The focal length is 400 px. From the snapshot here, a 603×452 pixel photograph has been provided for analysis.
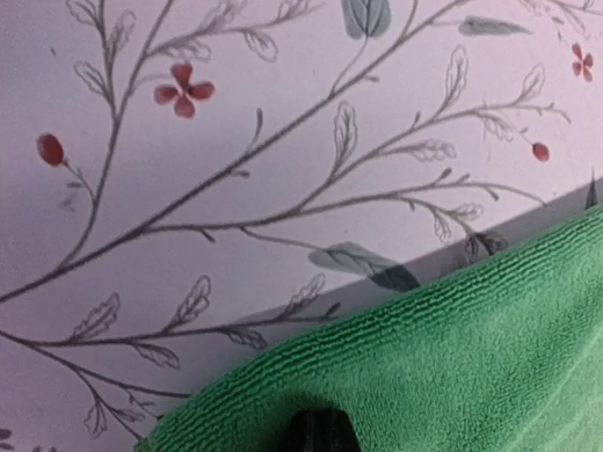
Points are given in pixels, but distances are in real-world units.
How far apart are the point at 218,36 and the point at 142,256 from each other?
0.052m

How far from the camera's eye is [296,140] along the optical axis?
3.44 inches

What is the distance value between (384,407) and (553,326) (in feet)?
0.194

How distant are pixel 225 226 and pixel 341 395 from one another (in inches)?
1.89

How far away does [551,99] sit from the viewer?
0.103m

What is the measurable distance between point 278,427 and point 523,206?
0.299 feet

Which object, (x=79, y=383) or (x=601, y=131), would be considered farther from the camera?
(x=601, y=131)

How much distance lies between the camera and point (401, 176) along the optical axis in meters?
0.094

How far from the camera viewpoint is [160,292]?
8.5 centimetres

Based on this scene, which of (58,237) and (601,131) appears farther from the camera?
(601,131)

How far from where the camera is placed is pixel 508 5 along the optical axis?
96mm

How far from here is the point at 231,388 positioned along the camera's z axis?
8.4 cm

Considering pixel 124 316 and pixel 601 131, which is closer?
pixel 124 316

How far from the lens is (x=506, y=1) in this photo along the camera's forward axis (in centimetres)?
9.5

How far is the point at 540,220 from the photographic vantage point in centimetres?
10.7

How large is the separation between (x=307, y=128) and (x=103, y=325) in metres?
0.066

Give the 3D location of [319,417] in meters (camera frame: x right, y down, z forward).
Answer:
(0.004, 0.045, 0.086)

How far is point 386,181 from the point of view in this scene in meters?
0.093

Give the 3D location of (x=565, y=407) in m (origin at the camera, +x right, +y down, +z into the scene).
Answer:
(0.096, 0.067, 0.111)

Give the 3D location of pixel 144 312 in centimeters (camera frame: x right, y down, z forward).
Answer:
(-3.6, 2.0, 8.4)

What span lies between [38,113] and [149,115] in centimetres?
2.7
